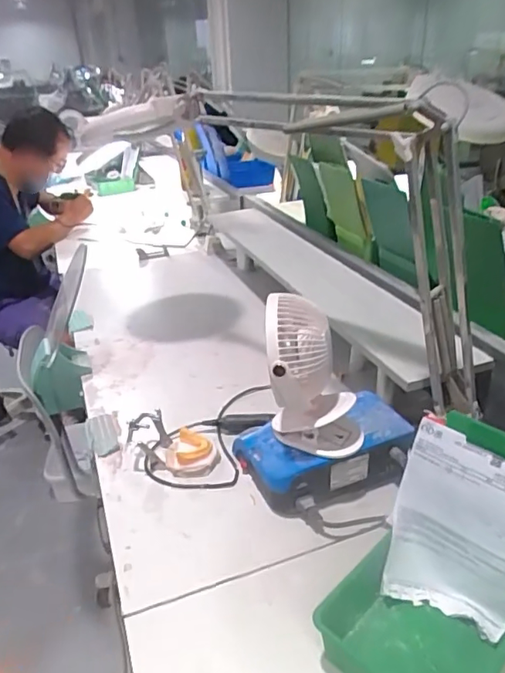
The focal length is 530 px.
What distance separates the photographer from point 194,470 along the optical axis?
0.79 metres

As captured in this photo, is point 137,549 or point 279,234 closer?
point 137,549

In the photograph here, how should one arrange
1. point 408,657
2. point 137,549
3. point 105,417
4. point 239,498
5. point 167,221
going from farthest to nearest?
point 167,221, point 105,417, point 239,498, point 137,549, point 408,657

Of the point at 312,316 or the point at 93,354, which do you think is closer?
the point at 312,316

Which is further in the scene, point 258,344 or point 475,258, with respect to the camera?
point 258,344

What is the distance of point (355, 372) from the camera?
40.41 inches

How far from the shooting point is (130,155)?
2646mm

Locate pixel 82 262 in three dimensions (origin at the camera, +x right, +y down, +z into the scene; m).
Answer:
(-0.330, -0.145, 1.037)

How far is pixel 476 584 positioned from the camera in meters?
0.57

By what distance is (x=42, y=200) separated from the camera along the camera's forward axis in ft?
7.42

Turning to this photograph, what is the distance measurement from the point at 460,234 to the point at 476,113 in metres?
0.55

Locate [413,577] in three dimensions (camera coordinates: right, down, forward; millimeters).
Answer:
(181, 272, 602)

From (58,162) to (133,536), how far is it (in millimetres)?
1691

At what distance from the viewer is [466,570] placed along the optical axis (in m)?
0.57

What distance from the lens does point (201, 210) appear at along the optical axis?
67.80 inches

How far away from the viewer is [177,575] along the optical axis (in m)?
0.63

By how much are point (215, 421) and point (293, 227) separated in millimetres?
683

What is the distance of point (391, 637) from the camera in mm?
556

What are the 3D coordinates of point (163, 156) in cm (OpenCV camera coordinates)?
(-45.3, -91.6, 271.5)

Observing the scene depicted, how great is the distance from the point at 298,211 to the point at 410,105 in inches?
43.10

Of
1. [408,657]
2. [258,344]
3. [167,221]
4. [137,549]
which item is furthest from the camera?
[167,221]

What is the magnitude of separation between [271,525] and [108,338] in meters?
0.72

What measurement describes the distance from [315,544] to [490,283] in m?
0.44
